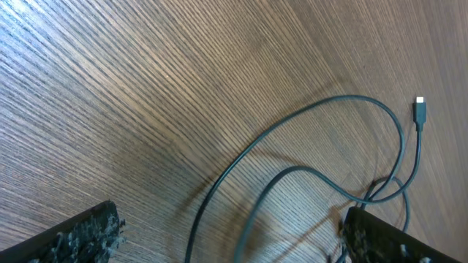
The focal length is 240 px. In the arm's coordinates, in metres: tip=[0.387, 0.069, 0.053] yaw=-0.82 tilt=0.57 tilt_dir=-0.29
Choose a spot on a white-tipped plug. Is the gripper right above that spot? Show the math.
White-tipped plug: pixel (420, 110)
Where the gripper would land: (182, 167)
Offset right in the image ≈ 0.289 m
Offset up in the image ≈ 0.028 m
Image right, in the arm's axes = (cos(yaw), sin(yaw)) = (cos(-0.82), sin(-0.82)) = (0.682, -0.731)
Image up, in the arm's axes = (-sin(yaw), cos(yaw)) = (0.731, 0.682)
Move = offset right × image right + offset up × image up = 0.289 × (0.682, -0.731) + 0.028 × (0.731, 0.682) = (0.218, -0.192) m
Target = tip + move = (0.387, 0.069) + (0.218, -0.192) = (0.605, -0.123) m
Length of the move = √(0.218² + (-0.192)²) = 0.290 m
Lined up (within 0.02 m)? 0.290 ≥ 0.02, so no
